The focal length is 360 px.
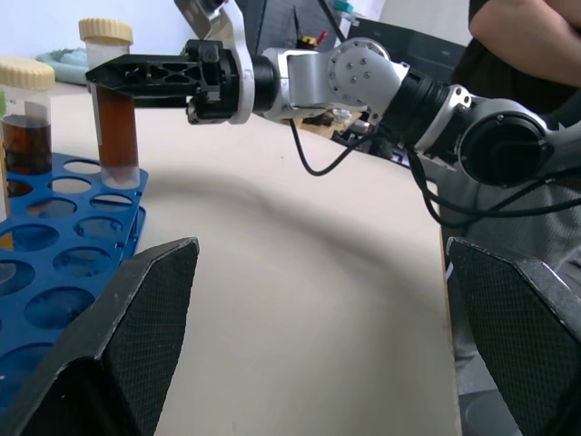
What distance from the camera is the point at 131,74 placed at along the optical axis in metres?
0.247

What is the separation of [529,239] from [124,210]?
2.542 ft

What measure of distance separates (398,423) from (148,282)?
0.200 meters

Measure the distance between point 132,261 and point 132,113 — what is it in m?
0.226

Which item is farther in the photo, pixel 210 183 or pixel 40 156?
pixel 210 183

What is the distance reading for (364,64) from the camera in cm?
30.2

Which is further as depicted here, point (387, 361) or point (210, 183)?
point (210, 183)

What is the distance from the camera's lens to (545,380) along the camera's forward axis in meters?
0.064

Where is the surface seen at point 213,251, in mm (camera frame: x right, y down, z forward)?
(-65, 28, 308)

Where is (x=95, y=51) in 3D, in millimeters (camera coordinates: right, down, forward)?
(-130, -112, 238)

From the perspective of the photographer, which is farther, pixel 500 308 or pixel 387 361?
pixel 387 361

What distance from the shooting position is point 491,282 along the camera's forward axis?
0.265ft

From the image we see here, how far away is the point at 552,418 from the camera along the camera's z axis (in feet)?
0.205

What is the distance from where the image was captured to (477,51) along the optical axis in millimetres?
758

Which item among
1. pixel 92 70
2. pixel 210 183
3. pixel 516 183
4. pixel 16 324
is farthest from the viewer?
pixel 210 183

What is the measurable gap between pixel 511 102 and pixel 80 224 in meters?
0.332

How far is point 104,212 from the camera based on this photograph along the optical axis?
245 mm

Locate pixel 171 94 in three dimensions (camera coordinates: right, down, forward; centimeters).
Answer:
(-8.9, -9.3, 26.6)

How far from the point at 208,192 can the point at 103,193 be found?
146 millimetres

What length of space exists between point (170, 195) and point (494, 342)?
13.21 inches

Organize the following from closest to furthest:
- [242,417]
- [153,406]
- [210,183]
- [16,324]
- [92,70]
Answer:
[153,406], [16,324], [242,417], [92,70], [210,183]

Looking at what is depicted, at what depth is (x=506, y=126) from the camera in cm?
27.3

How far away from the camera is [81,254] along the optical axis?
0.687 ft
